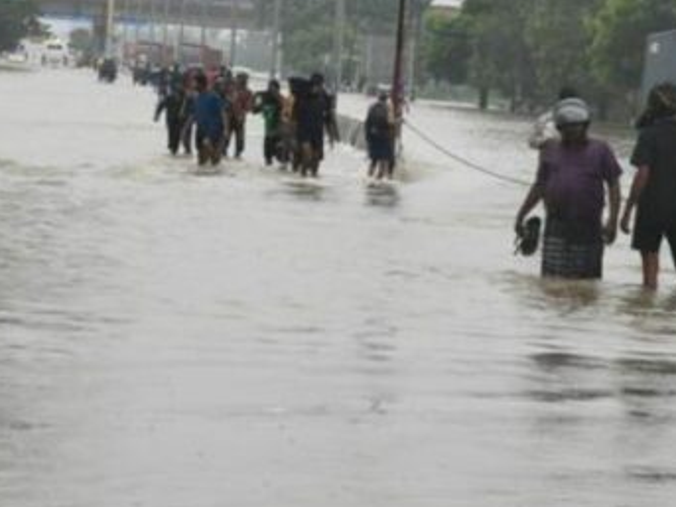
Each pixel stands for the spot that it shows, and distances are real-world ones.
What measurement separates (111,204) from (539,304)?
11.2 meters

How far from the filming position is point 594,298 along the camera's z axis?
18.5 m

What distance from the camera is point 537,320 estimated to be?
54.9 ft

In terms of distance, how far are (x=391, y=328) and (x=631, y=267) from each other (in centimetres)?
691

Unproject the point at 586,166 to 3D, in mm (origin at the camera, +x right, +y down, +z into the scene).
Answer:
(1848, -645, 18856)

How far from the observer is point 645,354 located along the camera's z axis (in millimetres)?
14989

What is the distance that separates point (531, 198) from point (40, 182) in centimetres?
1386

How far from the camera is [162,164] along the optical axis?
3939cm

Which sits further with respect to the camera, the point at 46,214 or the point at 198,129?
the point at 198,129

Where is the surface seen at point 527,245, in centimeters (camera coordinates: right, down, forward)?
(148, -6, 1981)

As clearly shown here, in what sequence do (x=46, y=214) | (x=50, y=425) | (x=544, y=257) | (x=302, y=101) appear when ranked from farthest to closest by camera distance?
(x=302, y=101) > (x=46, y=214) > (x=544, y=257) > (x=50, y=425)

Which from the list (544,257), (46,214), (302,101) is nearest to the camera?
(544,257)

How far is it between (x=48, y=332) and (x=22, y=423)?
12.6ft

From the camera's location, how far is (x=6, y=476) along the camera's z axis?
9.40 meters

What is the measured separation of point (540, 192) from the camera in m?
19.3

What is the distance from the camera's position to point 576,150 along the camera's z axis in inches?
742

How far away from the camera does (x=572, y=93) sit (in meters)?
21.2

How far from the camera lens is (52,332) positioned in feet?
48.1

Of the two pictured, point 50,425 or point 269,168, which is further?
point 269,168

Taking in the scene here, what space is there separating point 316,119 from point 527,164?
15446 millimetres

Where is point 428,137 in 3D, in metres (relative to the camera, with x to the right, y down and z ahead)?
(2.55, -3.27, 71.45)

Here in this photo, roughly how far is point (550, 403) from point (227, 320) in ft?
13.3

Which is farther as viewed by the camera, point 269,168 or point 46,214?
point 269,168
